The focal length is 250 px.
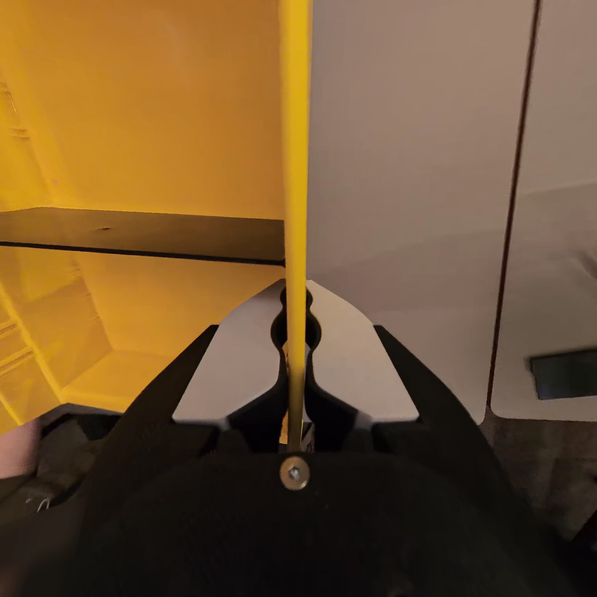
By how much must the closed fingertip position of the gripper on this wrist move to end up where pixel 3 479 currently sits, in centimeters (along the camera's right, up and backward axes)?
(-57.6, -36.1, -34.5)

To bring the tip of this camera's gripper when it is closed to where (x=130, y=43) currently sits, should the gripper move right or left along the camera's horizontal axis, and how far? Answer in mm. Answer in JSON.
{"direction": "left", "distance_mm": 84}

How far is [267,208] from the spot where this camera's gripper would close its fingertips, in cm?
5.1

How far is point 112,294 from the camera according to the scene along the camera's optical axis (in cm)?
20.2

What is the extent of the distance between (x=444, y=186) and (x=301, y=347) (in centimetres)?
30.3

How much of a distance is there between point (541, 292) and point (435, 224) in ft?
0.572

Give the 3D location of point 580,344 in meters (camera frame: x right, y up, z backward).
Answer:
(0.389, -0.064, -0.345)

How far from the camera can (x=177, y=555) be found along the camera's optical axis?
1.58 inches

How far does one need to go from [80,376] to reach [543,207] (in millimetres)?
501

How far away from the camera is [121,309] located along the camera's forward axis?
8.13 inches

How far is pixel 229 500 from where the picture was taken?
46 mm

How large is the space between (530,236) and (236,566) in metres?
0.408

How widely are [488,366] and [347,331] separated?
35.9 cm

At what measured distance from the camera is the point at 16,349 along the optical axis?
172 mm

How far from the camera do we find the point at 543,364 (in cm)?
35.6

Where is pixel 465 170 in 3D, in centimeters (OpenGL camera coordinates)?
(18.6, 14.3, -28.0)

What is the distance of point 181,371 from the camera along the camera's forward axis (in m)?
0.077

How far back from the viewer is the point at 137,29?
0.123 metres

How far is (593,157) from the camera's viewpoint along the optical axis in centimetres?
27.3

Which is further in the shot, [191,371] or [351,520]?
[191,371]

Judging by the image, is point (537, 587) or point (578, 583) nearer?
point (537, 587)

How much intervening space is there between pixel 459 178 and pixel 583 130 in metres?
0.127

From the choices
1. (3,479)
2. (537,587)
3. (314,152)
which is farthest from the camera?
(3,479)

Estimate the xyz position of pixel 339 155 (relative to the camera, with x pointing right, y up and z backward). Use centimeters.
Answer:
(4.9, 17.0, -29.7)

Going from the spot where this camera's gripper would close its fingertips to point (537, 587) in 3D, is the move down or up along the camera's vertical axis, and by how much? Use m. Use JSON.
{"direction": "down", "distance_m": 0.051}

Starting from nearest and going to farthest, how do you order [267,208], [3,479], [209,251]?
[209,251] < [267,208] < [3,479]
